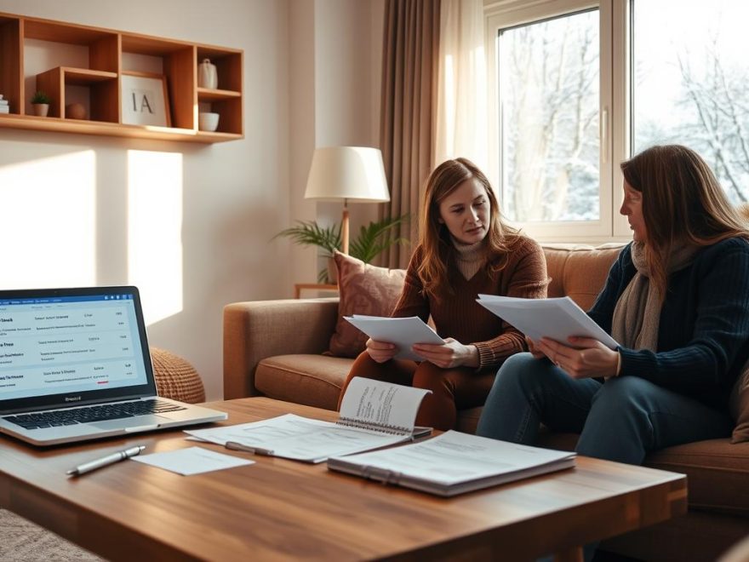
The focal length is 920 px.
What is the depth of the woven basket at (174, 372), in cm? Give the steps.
Opposite edges: (152, 348), (204, 401)
Actual span across the view ≈ 27.4 cm
Apparent span = sqrt((204 - 152)^2 + (401 - 348)^2) = 74 px
Distance from the camera = focal length * actual span / apparent span = 920 * 27.4 / 74 = 340.6 cm
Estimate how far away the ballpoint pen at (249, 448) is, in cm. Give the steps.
Opposite edges: (223, 444), (274, 455)
Actual span across the view ≈ 8.1 cm
Apparent span = sqrt((274 - 223)^2 + (455 - 444)^2) = 52 px
Distance from the camera = focal length * actual span / apparent span = 920 * 8.1 / 52 = 143.3 cm
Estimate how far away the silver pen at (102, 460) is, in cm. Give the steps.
Opposite edges: (67, 475), (145, 446)
Actual span across the view ≈ 12.2 cm
Apparent span = sqrt((145 - 67)^2 + (475 - 446)^2) = 83 px
Distance from the camera = focal length * actual span / apparent span = 920 * 12.2 / 83 = 135.2 cm
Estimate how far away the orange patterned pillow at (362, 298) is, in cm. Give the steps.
Opposite edges: (339, 251), (340, 357)
Actual span across the view ≈ 38.3 cm
Apparent span = sqrt((340 - 339)^2 + (357 - 251)^2) = 106 px
Distance from the camera = focal length * actual span / apparent span = 920 * 38.3 / 106 = 332.4 cm
